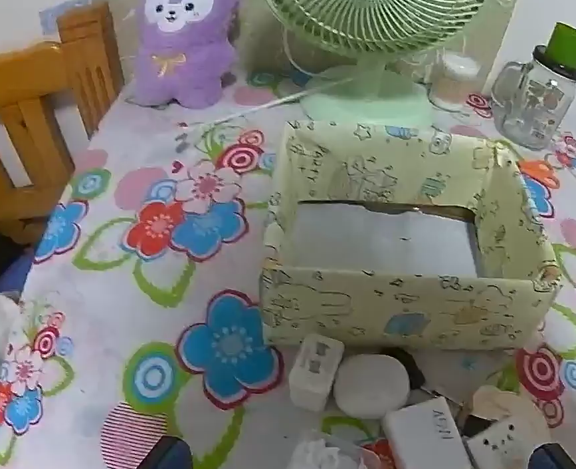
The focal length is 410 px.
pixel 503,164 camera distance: 32 cm
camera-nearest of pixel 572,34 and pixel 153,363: pixel 153,363
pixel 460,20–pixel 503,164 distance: 15 cm
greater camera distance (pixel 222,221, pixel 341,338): pixel 222,221
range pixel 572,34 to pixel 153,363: 56 cm
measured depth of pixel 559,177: 46 cm
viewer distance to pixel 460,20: 32 cm
